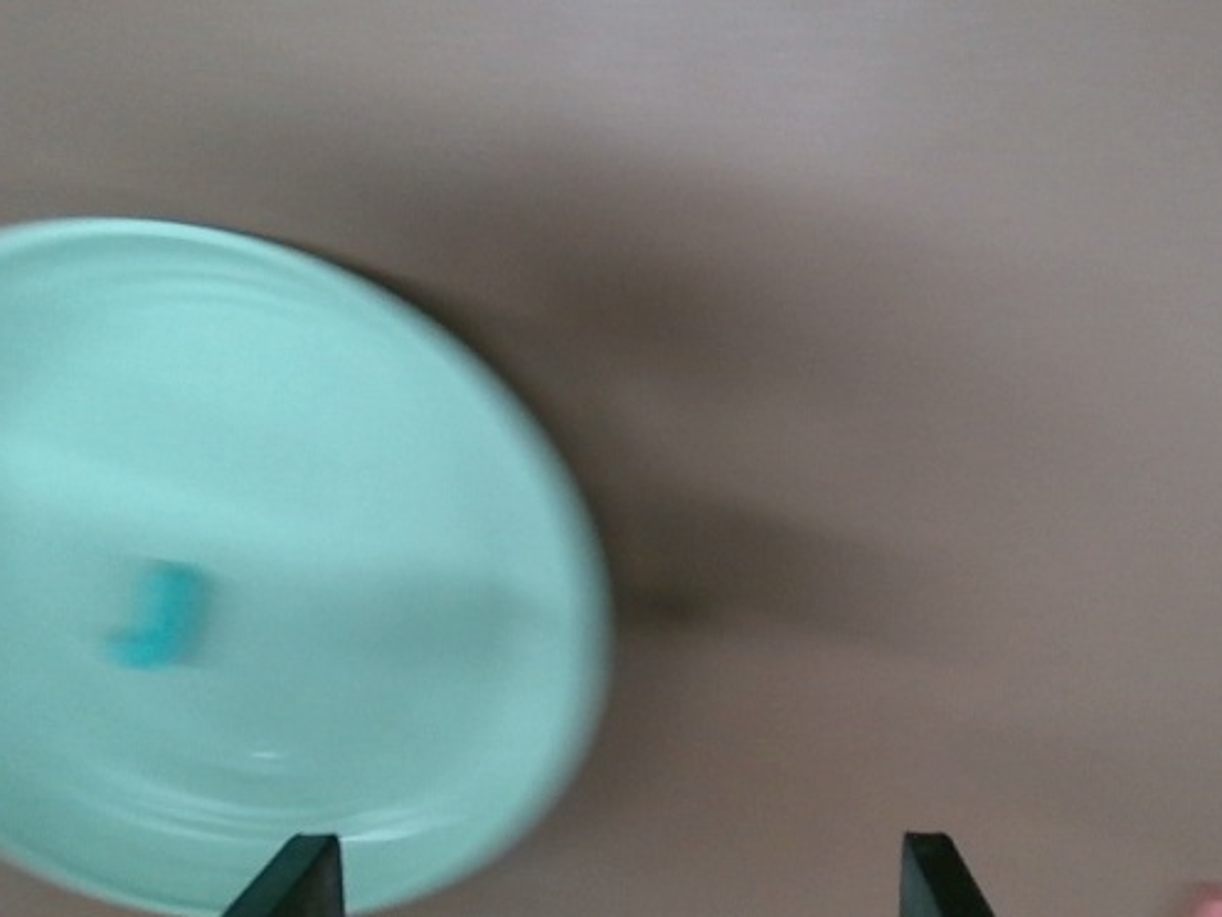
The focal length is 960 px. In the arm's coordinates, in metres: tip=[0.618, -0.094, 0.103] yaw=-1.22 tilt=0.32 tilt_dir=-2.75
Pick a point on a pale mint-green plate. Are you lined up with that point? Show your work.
Pale mint-green plate: at (247, 580)
Where the gripper would land: (640, 558)
Offset right in the image: about -0.109 m
Offset up in the image: about -0.002 m
Image right, in the arm's axes = (cos(yaw), sin(yaw)) = (cos(-1.22), sin(-1.22)) = (0.344, -0.939)
Image up, in the arm's axes = (-sin(yaw), cos(yaw)) = (0.939, 0.344)
Move = offset right * image right + offset up * image up = -0.109 * (0.344, -0.939) + (-0.002) * (0.939, 0.344) = (-0.039, 0.102) m
Target = tip + move = (0.618, -0.094) + (-0.039, 0.102) = (0.579, 0.008) m
Distance to move = sqrt((-0.039)^2 + 0.102^2) = 0.109 m
Lined up (within 0.02 m)? 0.109 >= 0.02, so no
